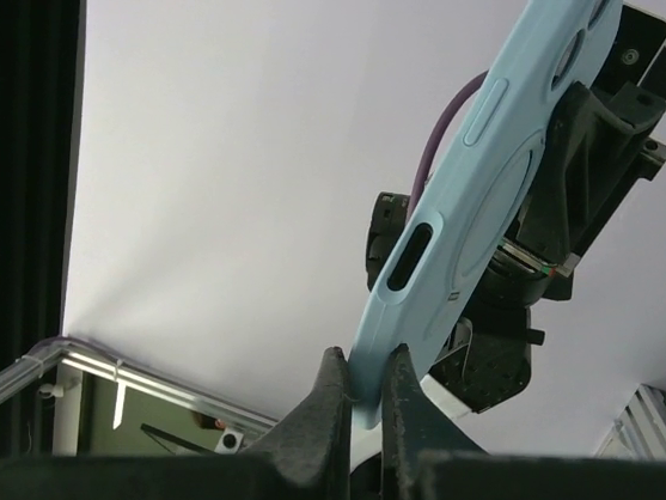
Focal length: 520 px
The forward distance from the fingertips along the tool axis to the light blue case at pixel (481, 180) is 2.2cm.
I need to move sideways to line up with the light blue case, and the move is 2.8cm to the right.
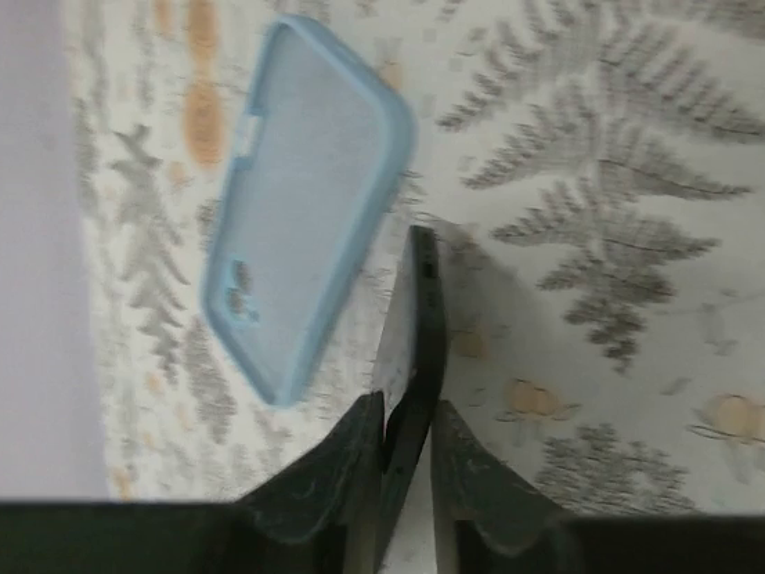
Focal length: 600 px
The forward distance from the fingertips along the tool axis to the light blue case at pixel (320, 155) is 10.8cm.
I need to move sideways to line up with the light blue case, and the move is 3.2cm to the left.
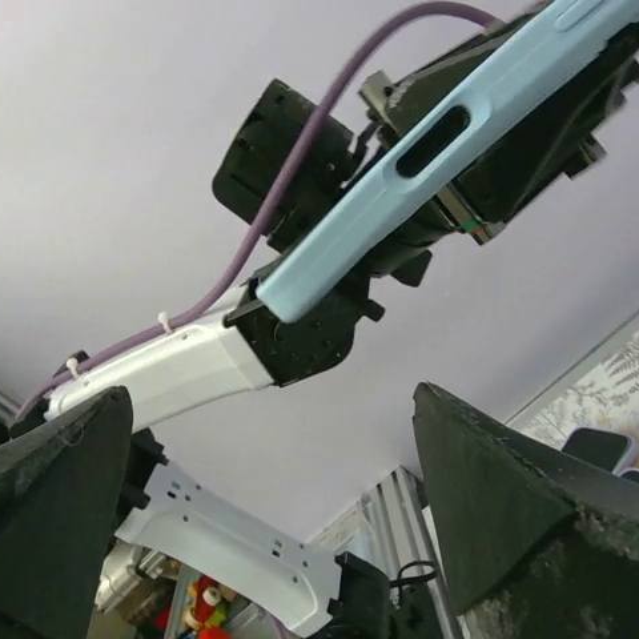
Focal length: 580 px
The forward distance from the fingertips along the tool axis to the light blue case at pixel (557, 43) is 3.4cm.
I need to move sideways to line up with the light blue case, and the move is 5.7cm to the right.
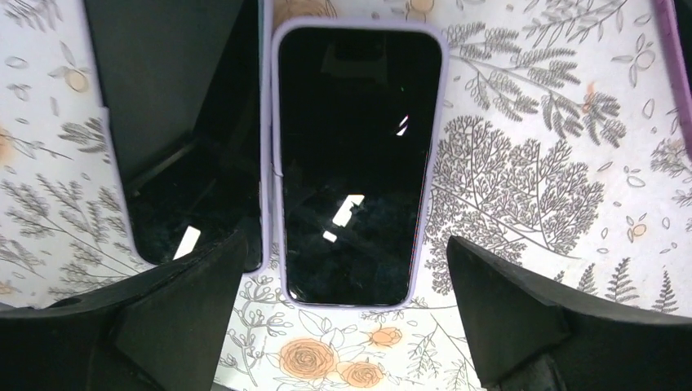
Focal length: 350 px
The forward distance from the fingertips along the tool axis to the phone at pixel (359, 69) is 5.6cm.
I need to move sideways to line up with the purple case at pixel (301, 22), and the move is 1.7cm to the left.
